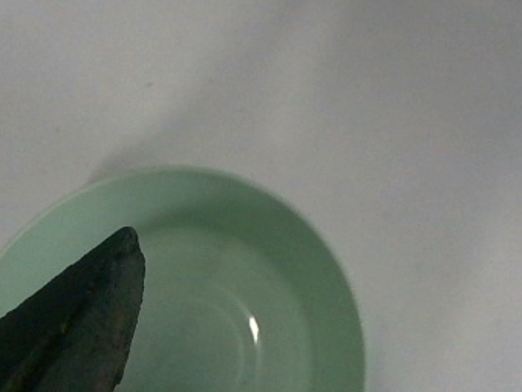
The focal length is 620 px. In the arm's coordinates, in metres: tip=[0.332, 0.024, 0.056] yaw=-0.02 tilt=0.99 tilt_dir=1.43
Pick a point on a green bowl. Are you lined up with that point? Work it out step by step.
Green bowl: pixel (227, 332)
Spot straight below the gripper: (301, 334)
Offset right in the picture ≈ -0.027 m
Offset up in the picture ≈ 0.000 m
Picture right, in the arm's axes = (cos(yaw), sin(yaw)) = (cos(-0.02), sin(-0.02)) = (1.000, -0.020)
Picture up, in the arm's axes = (-sin(yaw), cos(yaw)) = (0.020, 1.000)
Move = offset right * picture right + offset up * picture up = -0.027 * (1.000, -0.020) + 0.000 * (0.020, 1.000) = (-0.027, 0.001) m
Goal = tip + move = (0.332, 0.024) + (-0.027, 0.001) = (0.305, 0.025) m
Distance to move = sqrt((-0.027)^2 + 0.001^2) = 0.027 m
Lined up (within 0.02 m)? 0.027 >= 0.02, so no
